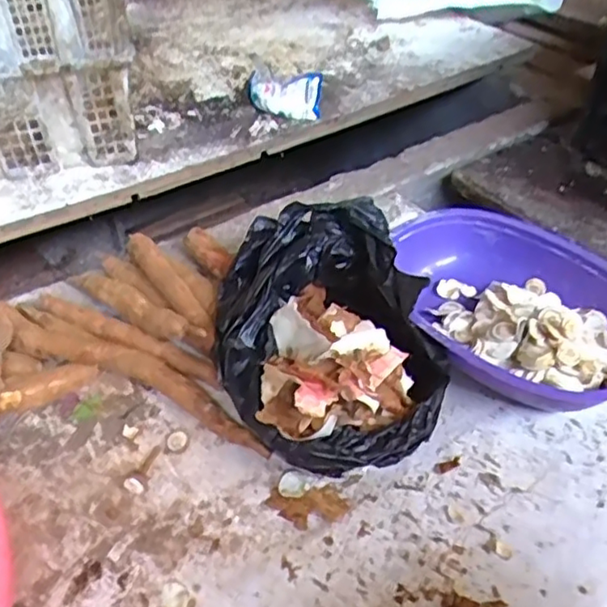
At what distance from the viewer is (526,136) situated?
97.1 cm

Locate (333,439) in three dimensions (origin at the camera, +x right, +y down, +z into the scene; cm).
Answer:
(2.6, 11.8, 56.1)

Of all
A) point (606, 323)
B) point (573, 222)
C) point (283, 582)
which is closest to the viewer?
point (283, 582)

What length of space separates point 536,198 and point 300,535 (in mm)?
554

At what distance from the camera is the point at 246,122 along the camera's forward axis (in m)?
1.032

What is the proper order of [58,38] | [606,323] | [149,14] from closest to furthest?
[606,323] → [58,38] → [149,14]

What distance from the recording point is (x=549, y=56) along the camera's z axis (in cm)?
137.7

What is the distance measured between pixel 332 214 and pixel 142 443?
1.008ft

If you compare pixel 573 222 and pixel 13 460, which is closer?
pixel 13 460

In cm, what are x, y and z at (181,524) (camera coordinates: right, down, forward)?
(-10.7, 19.4, 56.2)

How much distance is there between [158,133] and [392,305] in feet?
1.812

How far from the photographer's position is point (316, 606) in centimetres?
50.1

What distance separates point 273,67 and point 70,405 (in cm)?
76.1

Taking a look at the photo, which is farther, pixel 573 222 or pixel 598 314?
pixel 573 222

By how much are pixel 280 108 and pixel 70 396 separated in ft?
1.873

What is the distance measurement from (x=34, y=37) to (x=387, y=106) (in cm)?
67.1

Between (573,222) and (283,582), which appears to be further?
(573,222)

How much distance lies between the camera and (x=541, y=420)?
24.28 inches

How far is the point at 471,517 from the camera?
55.1 cm

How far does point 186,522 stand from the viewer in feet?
1.853

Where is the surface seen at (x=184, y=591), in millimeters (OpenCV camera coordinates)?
(-95, 230, 514)

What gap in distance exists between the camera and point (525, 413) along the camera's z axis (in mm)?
621

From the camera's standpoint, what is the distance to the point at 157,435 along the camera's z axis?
0.637 metres
